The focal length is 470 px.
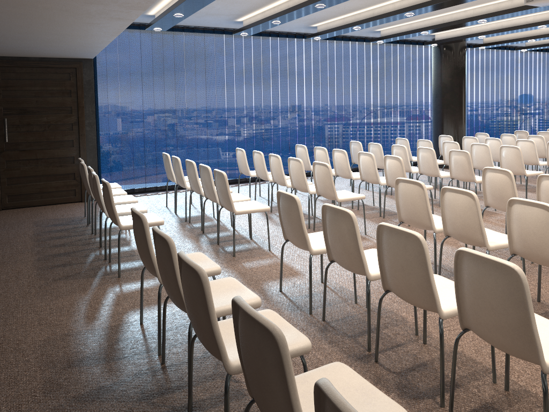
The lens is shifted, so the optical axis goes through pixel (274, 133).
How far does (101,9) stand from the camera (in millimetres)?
4176

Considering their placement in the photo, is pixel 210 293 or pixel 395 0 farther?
pixel 395 0

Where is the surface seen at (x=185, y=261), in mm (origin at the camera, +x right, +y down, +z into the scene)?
(-392, 562, 2061)

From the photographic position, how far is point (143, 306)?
3.75m

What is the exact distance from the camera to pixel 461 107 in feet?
36.8

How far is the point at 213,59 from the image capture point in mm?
9300

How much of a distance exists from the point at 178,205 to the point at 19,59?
11.4 ft

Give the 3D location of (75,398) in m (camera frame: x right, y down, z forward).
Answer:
(-1.08, 1.44, 2.56)

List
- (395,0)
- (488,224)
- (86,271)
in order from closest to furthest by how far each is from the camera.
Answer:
(86,271) → (488,224) → (395,0)

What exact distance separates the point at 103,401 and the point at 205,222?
395 centimetres

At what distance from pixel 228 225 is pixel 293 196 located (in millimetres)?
2904

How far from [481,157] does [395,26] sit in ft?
10.7

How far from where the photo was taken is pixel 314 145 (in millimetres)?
10404

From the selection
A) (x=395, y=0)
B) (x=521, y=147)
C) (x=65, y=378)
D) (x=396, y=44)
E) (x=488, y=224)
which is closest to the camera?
(x=65, y=378)

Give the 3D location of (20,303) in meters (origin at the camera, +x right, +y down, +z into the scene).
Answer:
(-2.08, 1.39, 3.85)

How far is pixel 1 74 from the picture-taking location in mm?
7488

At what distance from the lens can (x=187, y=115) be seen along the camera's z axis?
9074mm

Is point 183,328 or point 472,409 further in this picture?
point 183,328

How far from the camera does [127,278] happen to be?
436cm

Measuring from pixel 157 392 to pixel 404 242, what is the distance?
1.59 meters

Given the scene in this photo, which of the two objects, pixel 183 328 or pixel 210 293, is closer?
pixel 210 293

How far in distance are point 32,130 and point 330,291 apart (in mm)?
5987

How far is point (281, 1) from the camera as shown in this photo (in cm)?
712
